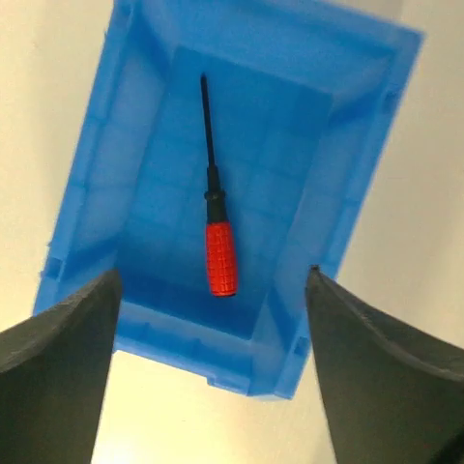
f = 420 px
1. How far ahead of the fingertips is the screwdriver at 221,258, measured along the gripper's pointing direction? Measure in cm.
10.0 centimeters or so.
